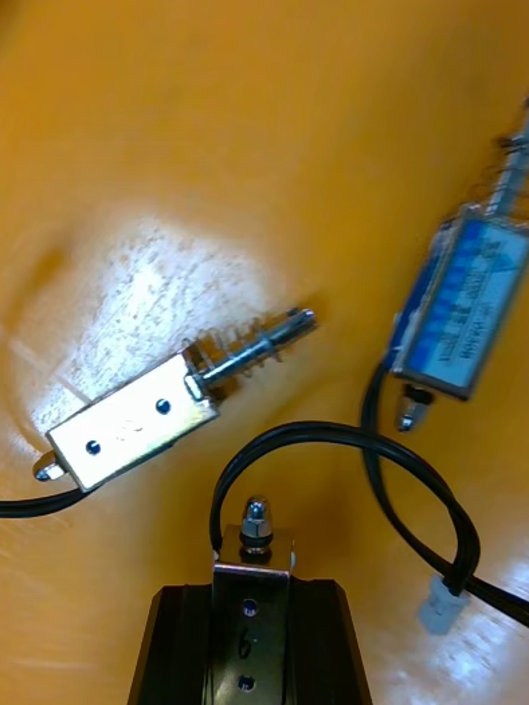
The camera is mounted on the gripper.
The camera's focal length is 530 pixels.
- Is distance camera to point x=78, y=426 smaller than 6.1 cm?
- nope
- Find the distance between point x=359, y=564 and point x=379, y=655. Answer in cm. Reply in plain English.
- Straight-line distance, point x=359, y=564 to point x=379, y=655: 2.2 cm.
- I'd like the distance from the camera to point x=400, y=180. Answer in cm. Reply in plain English.
- In camera coordinates, point x=400, y=180 has a depth of 9.9 cm.
- What is the depth value of point x=189, y=75? Answer in cm. Reply in plain English.
- The camera depth at point x=189, y=75 is 9.8 cm.
- Is point x=242, y=670 out past 15 cm from the camera?
- nope
- I want to know how far point x=359, y=564 is from the camera. Answer in cm. Reply in plain English.
- Seen from the camera, point x=359, y=564 lies at a depth of 11.1 cm.
